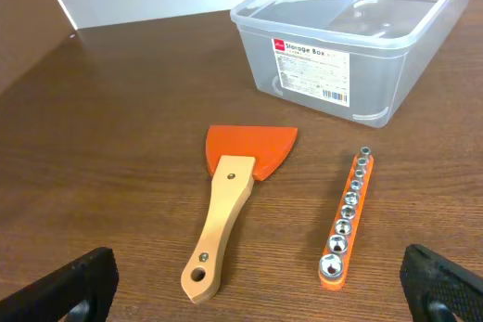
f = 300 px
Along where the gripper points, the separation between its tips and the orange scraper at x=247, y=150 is 0.197m.
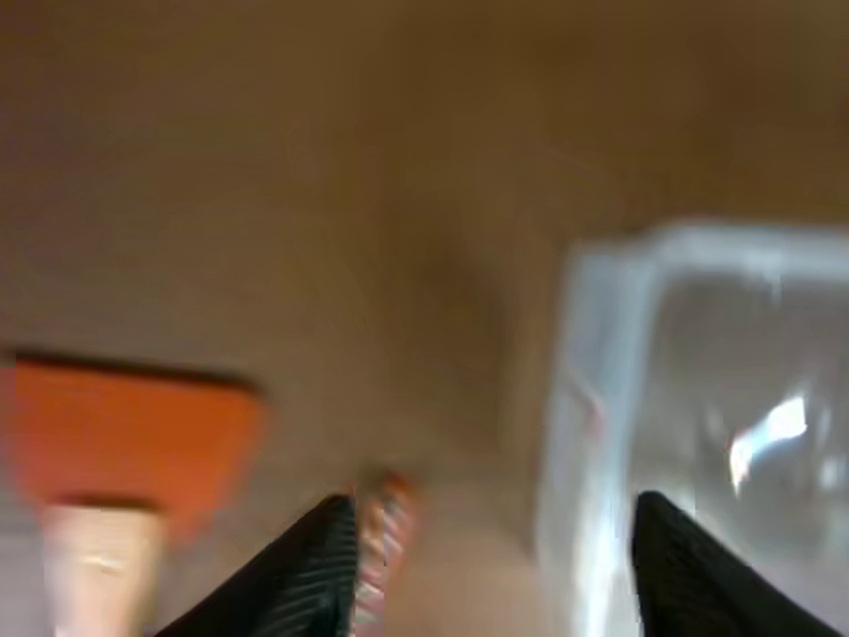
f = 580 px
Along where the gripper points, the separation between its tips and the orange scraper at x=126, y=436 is 0.117m.
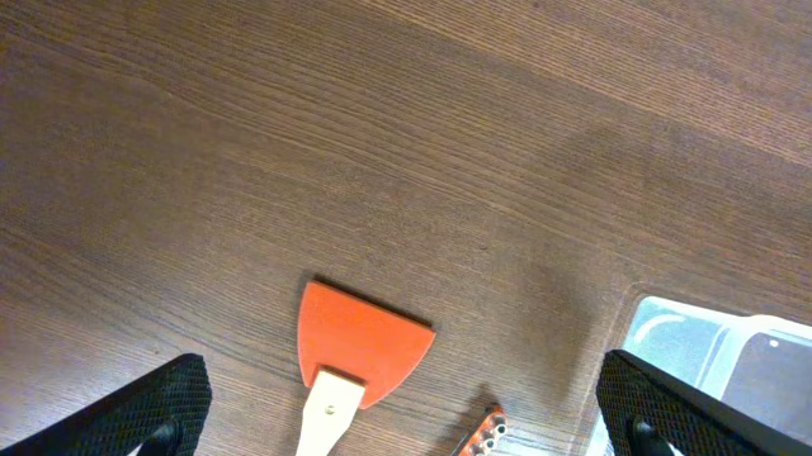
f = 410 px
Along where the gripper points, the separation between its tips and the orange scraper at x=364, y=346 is 0.155m.
